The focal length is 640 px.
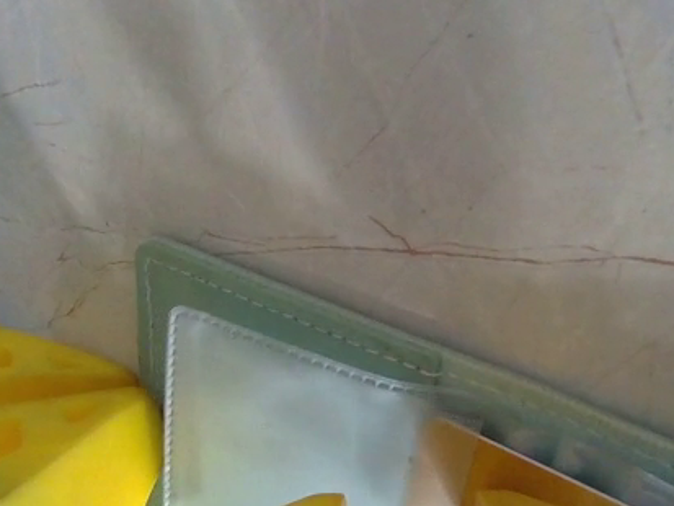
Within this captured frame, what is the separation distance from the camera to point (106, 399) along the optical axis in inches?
4.62

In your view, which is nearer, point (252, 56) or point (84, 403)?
point (252, 56)

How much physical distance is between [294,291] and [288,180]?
0.058 feet

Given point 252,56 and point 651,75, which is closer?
point 651,75

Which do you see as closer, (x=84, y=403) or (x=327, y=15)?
(x=327, y=15)

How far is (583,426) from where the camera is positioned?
81 mm

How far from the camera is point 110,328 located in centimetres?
13.1

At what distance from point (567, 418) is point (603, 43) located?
4.7cm

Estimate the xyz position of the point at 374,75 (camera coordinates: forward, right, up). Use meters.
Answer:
(0.085, 0.005, 0.023)

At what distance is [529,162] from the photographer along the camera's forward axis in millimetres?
78

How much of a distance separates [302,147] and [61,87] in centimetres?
4.9

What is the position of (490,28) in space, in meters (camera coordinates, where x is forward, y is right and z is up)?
(0.076, 0.018, 0.027)

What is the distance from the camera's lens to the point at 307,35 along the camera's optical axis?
8.9 cm

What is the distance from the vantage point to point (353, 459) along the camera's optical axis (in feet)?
0.333

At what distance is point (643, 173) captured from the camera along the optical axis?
71 mm

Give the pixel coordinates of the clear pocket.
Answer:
(278, 415)

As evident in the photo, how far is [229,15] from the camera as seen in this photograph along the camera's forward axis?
9.4 centimetres
